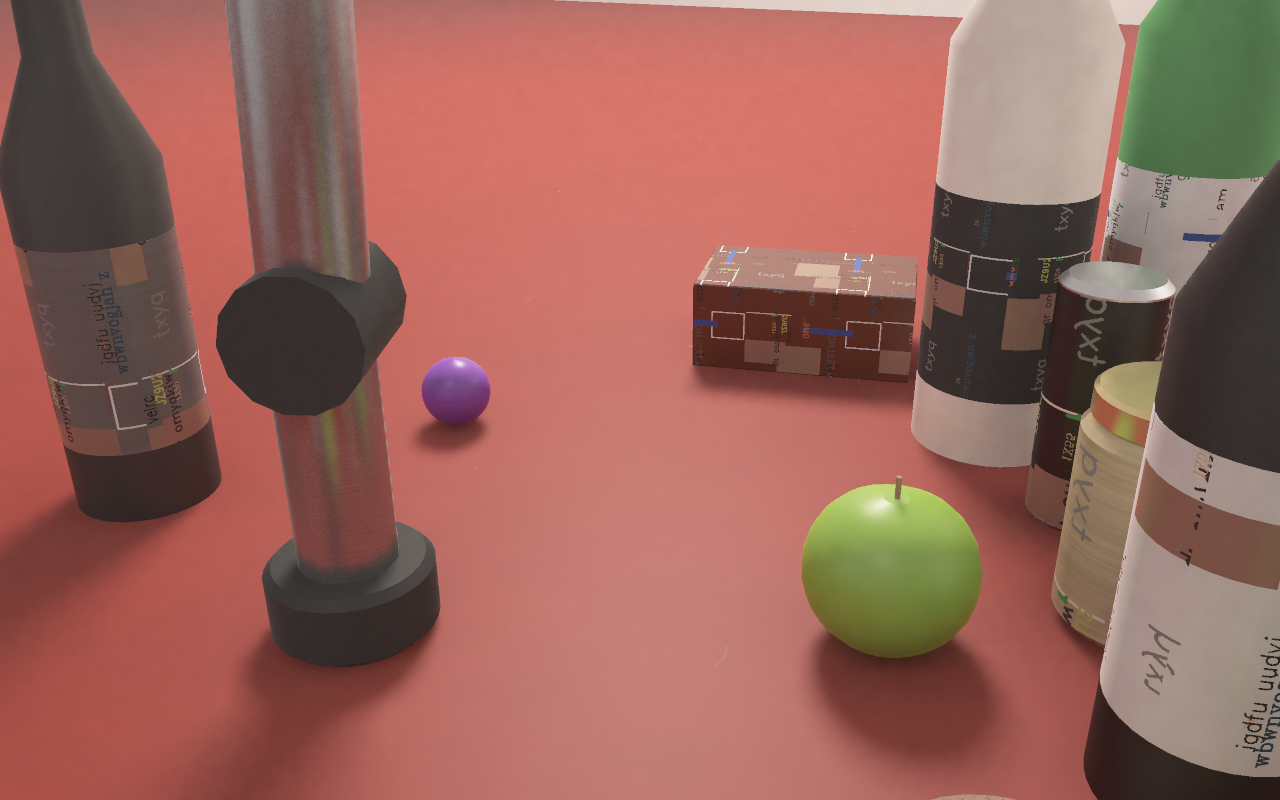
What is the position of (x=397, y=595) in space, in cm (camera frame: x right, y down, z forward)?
(-10.4, 8.4, 47.9)

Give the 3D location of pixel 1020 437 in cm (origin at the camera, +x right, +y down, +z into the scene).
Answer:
(21.8, 2.2, 64.1)

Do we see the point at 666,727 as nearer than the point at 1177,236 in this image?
Yes

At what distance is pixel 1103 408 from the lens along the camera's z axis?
0.463 meters

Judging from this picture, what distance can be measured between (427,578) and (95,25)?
300.4cm

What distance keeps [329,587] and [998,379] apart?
1.236 feet

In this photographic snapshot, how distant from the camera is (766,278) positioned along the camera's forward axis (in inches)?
30.52

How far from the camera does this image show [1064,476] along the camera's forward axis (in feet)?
1.859

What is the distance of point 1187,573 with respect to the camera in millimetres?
353

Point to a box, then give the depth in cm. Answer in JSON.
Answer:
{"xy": [806, 313], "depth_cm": 75.6}

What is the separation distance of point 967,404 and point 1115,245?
0.150 meters

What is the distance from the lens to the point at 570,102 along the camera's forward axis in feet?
5.898

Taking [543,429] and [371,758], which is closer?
[371,758]

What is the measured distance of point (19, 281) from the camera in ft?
3.213

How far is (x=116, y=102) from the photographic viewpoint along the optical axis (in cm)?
54.2

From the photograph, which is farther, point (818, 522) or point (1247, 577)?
point (818, 522)

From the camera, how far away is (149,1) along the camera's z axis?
3.630 metres

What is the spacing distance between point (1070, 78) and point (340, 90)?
361mm
